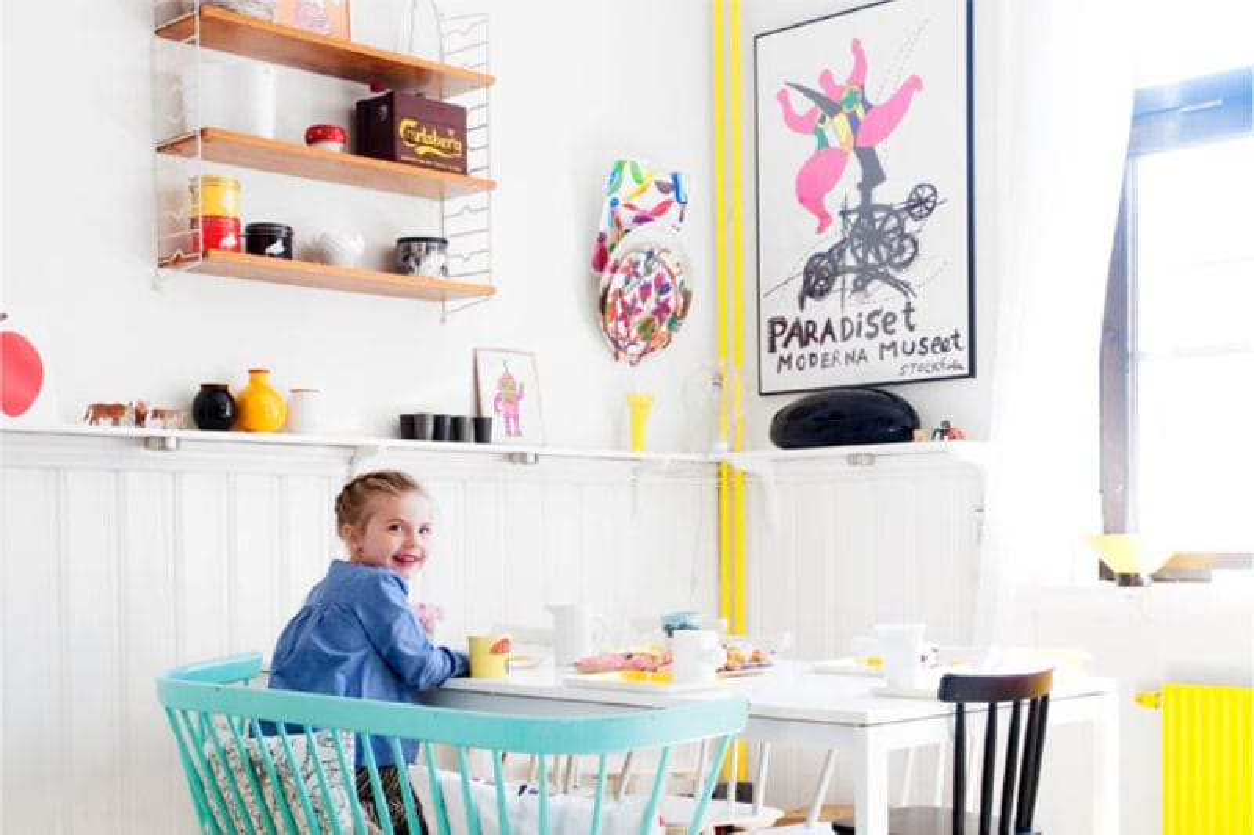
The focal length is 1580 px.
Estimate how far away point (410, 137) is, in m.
3.91
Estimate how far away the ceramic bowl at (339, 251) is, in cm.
377.7
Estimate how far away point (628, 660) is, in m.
2.88
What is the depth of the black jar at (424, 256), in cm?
392.8
